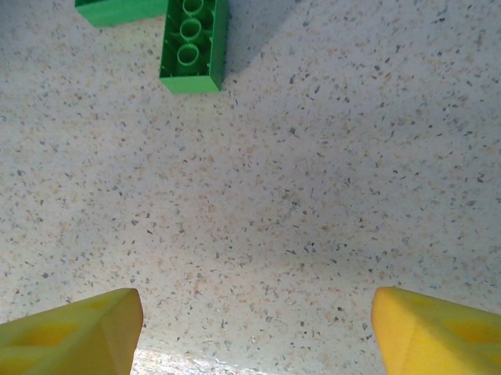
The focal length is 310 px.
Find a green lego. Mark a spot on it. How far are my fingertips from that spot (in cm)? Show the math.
Where the fingertips would meet: pixel (256, 304), depth ≈ 9.3 cm
Green lego: pixel (192, 62), depth ≈ 17.2 cm
Ahead = object depth - fingertip depth = 17.2 - 9.3 = 7.9 cm
Right of the fingertips ≈ -3.5 cm
Down from the fingertips ≈ -10.7 cm
Straight-line distance = √(ahead² + right² + down²) = √(7.9² + (-3.5)² + (-10.7)²) = 13.8 cm
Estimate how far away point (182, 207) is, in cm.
18.4
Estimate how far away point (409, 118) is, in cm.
16.5
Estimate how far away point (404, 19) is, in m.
0.17
